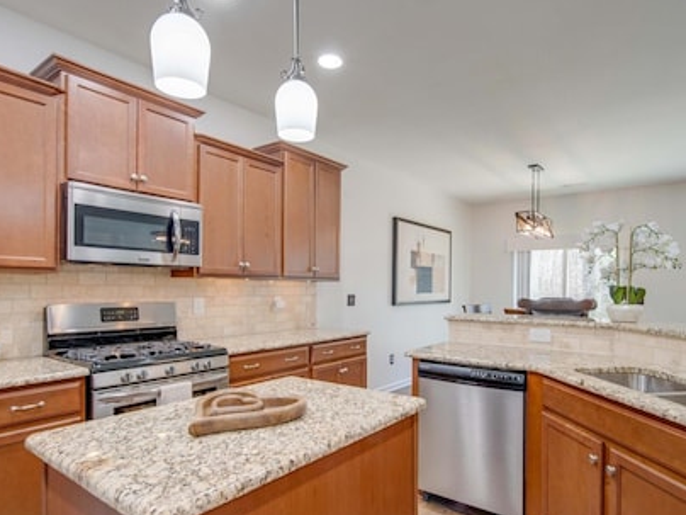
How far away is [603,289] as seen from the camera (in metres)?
4.55

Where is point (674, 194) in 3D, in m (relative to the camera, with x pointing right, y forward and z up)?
(4.25, 5.55, 0.77)

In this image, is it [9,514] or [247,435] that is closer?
[247,435]

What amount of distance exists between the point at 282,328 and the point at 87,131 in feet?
6.77

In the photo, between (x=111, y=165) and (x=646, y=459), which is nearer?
(x=646, y=459)

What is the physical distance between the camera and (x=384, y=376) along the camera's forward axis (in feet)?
16.5

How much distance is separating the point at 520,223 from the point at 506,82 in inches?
77.7

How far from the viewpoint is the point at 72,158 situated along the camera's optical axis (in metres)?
2.33

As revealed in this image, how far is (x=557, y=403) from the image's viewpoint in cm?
202

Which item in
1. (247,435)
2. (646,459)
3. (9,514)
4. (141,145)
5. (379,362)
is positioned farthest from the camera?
(379,362)

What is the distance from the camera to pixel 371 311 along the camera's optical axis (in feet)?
16.1

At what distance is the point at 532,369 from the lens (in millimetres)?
2142

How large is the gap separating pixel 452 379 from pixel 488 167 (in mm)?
3453

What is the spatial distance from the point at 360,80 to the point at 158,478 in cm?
284

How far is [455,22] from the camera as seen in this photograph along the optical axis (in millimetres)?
2440

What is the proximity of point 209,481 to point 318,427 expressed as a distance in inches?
14.4

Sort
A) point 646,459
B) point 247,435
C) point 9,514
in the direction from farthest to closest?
point 9,514, point 646,459, point 247,435

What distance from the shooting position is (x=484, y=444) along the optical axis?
2.27 metres

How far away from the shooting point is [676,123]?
3679mm

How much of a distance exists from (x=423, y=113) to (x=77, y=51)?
93.8 inches

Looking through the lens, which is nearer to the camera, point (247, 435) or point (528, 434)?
point (247, 435)

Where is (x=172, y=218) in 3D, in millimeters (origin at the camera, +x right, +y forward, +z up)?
(-993, 2673, 211)

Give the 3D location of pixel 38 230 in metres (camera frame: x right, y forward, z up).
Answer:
(-1.45, 2.19, 0.11)
